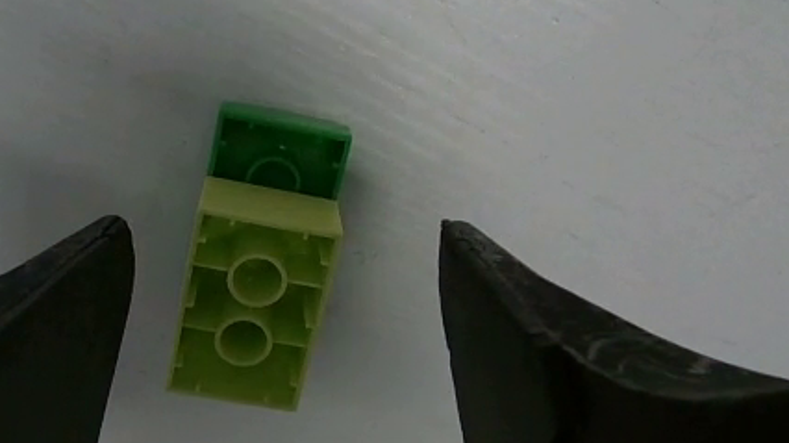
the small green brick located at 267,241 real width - 32 millimetres
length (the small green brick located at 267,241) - 52 millimetres
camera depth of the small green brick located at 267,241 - 164 millimetres
